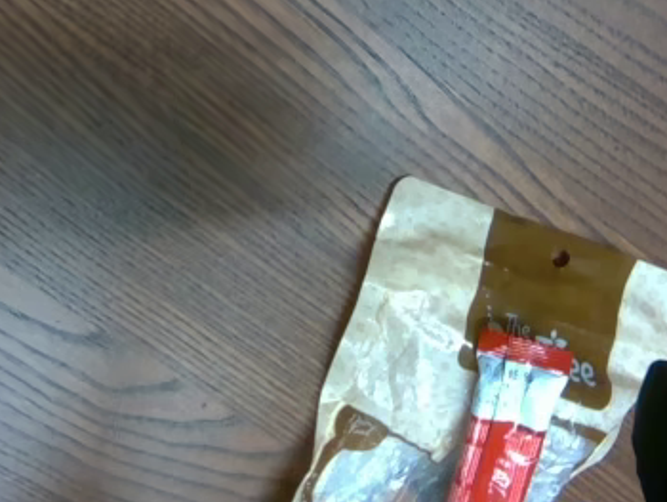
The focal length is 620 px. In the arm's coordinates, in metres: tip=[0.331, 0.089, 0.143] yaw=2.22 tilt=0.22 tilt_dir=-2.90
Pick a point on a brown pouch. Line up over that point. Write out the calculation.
Brown pouch: pixel (471, 268)
Going straight down, the gripper lands at: (260, 168)
Gap right in the picture ≈ 0.085 m
Gap up in the picture ≈ -0.040 m
Picture right, in the arm's axes = (cos(yaw), sin(yaw)) = (cos(2.22), sin(2.22)) = (-0.605, 0.797)
Picture up, in the arm's axes = (-sin(yaw), cos(yaw)) = (-0.797, -0.605)
Move = gap right × picture right + gap up × picture up = 0.085 × (-0.605, 0.797) + (-0.040) × (-0.797, -0.605) = (-0.020, 0.092) m
New position = tip + move = (0.331, 0.089) + (-0.020, 0.092) = (0.311, 0.181) m
Distance to move = √((-0.020)² + 0.092²) = 0.094 m
Lined up before the move (within 0.02 m)? 0.094 ≥ 0.02, so no
